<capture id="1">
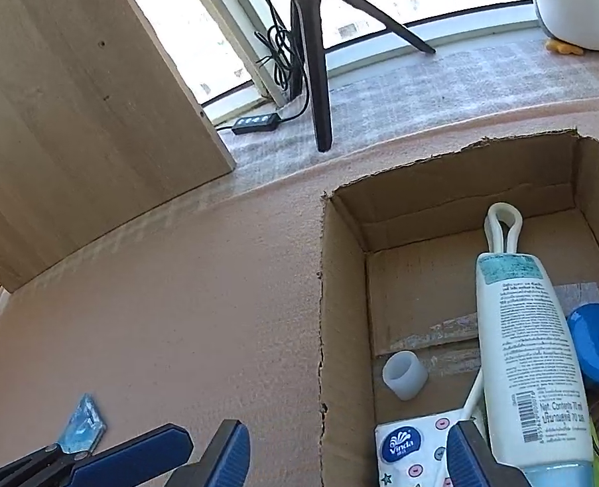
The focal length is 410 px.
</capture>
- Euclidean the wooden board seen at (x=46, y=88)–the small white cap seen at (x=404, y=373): 478 mm.
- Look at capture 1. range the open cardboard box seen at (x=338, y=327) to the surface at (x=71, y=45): 409 mm.
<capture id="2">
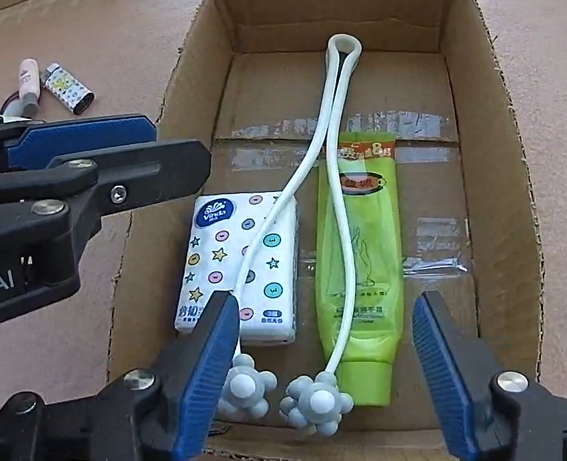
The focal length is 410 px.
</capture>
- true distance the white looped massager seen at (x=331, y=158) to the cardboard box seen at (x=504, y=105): 93 mm.
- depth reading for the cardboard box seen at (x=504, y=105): 170 mm.
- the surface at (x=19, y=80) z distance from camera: 309 mm.
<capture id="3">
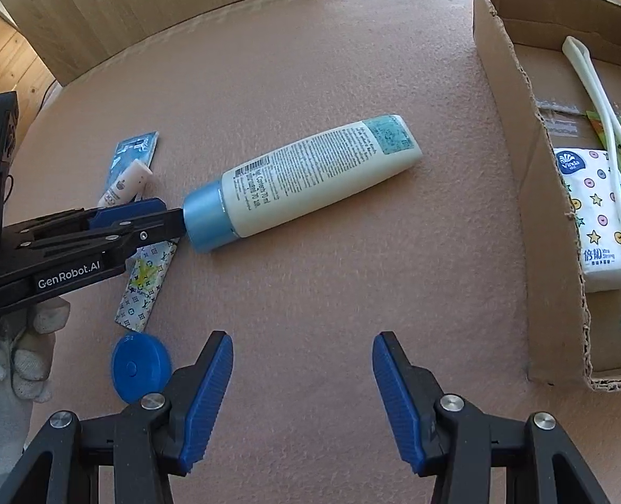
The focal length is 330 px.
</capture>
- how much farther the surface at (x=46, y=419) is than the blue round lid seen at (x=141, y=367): 30 mm.
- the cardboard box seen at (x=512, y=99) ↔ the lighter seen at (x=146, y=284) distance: 249 mm.
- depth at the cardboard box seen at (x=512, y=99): 137 mm.
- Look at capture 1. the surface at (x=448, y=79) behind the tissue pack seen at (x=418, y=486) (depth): 241 mm.
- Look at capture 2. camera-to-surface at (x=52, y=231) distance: 69 mm.
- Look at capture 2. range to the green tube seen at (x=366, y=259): 196 mm.
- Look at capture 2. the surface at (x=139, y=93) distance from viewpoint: 294 mm.
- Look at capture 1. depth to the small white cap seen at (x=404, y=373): 189 mm.
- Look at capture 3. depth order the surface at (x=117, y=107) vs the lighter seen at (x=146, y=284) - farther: The surface at (x=117, y=107).
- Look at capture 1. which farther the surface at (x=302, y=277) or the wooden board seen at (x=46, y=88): The wooden board seen at (x=46, y=88).
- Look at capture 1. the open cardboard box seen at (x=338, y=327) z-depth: 204 mm.
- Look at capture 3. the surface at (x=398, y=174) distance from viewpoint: 184 mm.
